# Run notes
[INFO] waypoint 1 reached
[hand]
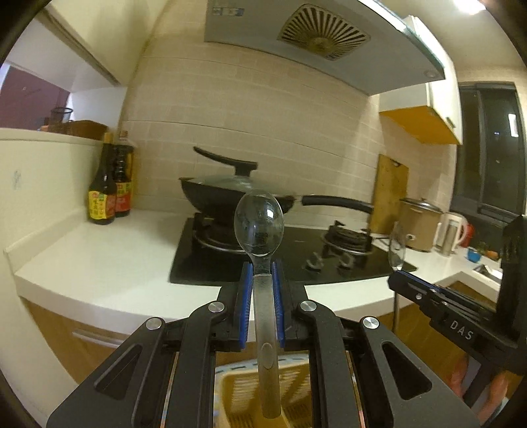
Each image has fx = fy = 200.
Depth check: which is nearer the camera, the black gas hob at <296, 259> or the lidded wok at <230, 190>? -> The lidded wok.
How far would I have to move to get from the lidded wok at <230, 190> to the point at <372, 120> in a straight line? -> 97.8 cm.
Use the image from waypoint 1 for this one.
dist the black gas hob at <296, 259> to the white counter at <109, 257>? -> 43.9 cm.
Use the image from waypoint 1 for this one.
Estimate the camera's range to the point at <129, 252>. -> 37.0 cm.
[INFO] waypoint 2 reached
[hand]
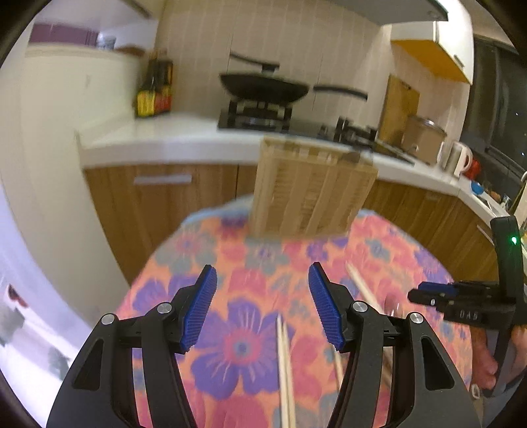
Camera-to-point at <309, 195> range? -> 28.3 cm.
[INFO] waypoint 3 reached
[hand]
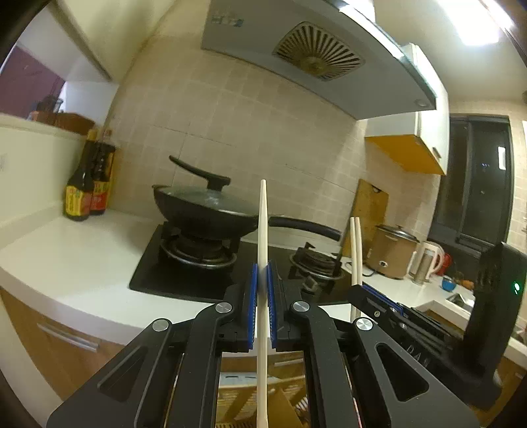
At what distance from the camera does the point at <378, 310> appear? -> 12.9 cm.
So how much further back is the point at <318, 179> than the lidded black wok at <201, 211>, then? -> 55.5 cm.
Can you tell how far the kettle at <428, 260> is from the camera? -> 81.0 cm.
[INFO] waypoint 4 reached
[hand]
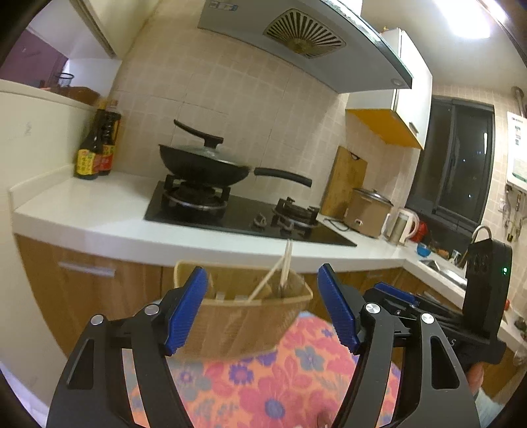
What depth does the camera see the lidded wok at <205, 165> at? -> 50.6 cm.
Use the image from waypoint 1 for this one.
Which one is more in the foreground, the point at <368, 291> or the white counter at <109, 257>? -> The white counter at <109, 257>.
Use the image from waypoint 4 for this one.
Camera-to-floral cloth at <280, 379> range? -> 25.2 cm.
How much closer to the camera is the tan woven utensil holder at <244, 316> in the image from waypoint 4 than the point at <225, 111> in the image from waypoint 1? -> 49.5 cm.
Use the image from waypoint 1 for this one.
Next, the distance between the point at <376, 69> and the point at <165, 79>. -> 90.6 cm.
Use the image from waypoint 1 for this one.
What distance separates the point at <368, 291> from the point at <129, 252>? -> 53.6 cm.
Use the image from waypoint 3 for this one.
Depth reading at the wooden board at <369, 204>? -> 108.8 cm.
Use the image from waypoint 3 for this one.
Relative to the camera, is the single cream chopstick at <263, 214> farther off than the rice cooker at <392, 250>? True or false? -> False.
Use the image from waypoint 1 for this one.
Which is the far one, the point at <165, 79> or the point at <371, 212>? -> The point at <165, 79>.
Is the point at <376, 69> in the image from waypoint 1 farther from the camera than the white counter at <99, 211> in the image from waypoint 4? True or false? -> True.
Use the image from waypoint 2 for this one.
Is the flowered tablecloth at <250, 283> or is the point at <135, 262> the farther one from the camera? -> The point at <135, 262>.
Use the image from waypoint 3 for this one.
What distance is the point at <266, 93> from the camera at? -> 77.3 cm.
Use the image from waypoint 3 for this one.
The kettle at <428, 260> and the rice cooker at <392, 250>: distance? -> 27.8 cm.
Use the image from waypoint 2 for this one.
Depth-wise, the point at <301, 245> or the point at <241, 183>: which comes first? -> The point at <301, 245>.
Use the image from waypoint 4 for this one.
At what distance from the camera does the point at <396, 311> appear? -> 13.6 cm.
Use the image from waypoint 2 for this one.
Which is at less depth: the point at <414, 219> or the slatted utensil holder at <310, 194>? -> The slatted utensil holder at <310, 194>.
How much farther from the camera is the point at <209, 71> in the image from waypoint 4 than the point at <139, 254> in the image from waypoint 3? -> 30.7 cm.
